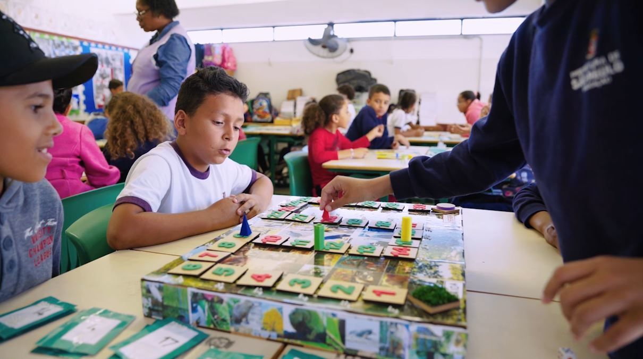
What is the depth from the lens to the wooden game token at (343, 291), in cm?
70.8
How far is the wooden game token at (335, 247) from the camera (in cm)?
93.2
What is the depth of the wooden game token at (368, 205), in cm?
135.3
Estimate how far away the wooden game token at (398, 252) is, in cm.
89.0
